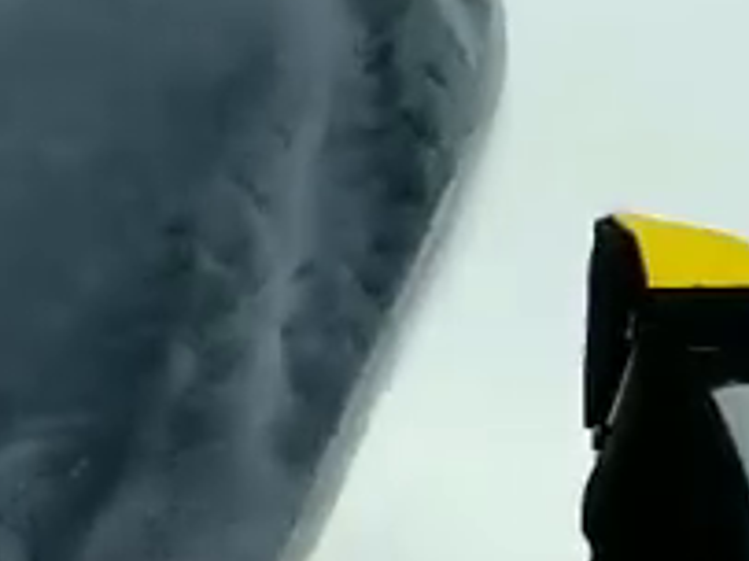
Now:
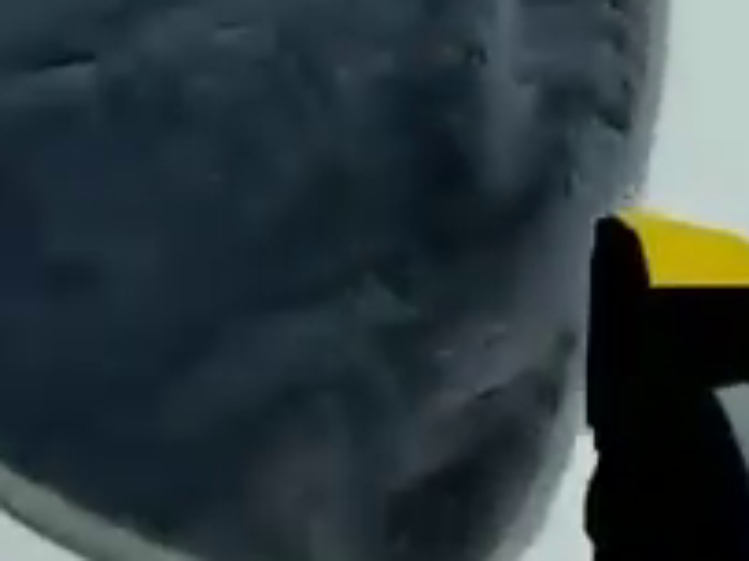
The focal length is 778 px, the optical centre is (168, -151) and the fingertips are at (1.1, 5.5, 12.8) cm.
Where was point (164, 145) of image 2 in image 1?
out of view
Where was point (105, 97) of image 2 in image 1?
out of view
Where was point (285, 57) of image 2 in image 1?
[103, 169]
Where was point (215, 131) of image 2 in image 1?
[24, 246]
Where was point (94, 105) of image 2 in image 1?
out of view
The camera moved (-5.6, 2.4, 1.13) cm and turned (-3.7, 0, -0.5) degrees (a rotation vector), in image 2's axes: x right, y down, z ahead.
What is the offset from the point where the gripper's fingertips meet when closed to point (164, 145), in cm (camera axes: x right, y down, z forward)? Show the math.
Match in image 1: out of view, so can't triangulate
Depth by eye ≈ 19.5 cm
Right of the camera ≈ -0.1 cm
Down from the camera ≈ 7.8 cm
Offset = (right, down, depth) − fingertips = (-0.1, 7.8, 19.5) − (1.1, 5.5, 12.8) = (-1.2, 2.3, 6.7) cm
Between the fingers? no
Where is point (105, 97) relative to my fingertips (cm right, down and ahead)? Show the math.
Match in image 1: out of view, so can't triangulate
Depth by eye ≈ 20.9 cm
Right of the camera ≈ -1.8 cm
Down from the camera ≈ 6.9 cm
Offset = (right, down, depth) − fingertips = (-1.8, 6.9, 20.9) − (1.1, 5.5, 12.8) = (-2.9, 1.4, 8.1) cm
Between the fingers? no
